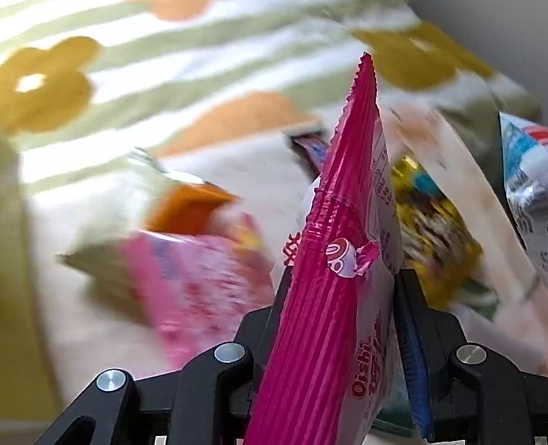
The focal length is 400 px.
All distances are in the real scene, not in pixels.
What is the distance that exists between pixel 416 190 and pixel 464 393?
24.2 centimetres

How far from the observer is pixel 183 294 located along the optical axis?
235 mm

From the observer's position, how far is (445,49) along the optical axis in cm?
65.4

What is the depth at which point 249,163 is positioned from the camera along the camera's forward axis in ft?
1.144

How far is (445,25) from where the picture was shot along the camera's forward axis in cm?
88.9

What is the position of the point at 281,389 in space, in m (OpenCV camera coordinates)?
(0.000, 0.034, 0.075)

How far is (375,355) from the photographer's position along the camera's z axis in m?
0.091

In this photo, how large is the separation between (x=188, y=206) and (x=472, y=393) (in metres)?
0.242

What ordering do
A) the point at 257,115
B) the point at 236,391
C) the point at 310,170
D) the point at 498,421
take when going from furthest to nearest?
the point at 257,115 → the point at 310,170 → the point at 236,391 → the point at 498,421

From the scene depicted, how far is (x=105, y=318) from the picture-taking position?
0.285 meters

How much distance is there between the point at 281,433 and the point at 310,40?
0.701 metres

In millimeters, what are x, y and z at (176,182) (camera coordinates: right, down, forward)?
(-75, -28, 294)

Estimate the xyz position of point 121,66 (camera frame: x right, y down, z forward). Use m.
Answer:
(-0.273, -0.256, 0.612)

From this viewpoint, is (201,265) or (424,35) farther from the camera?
(424,35)

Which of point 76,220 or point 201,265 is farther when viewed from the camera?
point 76,220

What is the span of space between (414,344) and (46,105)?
668mm

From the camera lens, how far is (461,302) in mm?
304

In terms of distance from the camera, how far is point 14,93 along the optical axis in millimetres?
567

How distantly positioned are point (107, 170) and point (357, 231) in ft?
1.641

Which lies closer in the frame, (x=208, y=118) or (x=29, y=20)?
(x=208, y=118)

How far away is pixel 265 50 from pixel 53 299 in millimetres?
542

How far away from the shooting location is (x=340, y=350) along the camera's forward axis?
7.9cm

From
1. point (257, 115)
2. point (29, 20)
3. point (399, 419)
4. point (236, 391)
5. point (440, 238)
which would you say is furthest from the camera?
point (29, 20)
